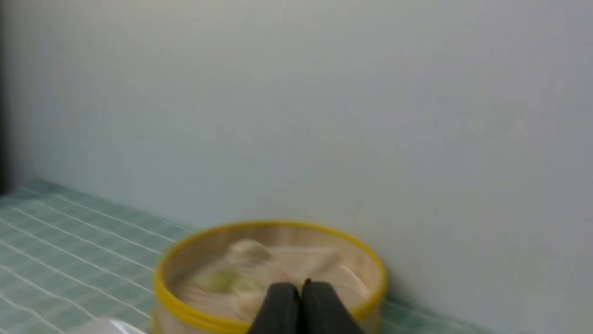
**Is it the case that the surface at (54,89) is closer to the camera than the surface at (529,271)? True or false?**
False.

**What depth would a depth sensor at the camera report for the surface at (518,211)? Reply in plain English.**
Around 22.9 inches.

**Measure the basket @ (189,312) to the surface at (54,89), straight line. Reply in plain English.**
Estimated: 26.4 inches.

**please estimate depth for the basket @ (189,312)
Reply in plain English.**
The basket @ (189,312) sits about 21.1 inches away.

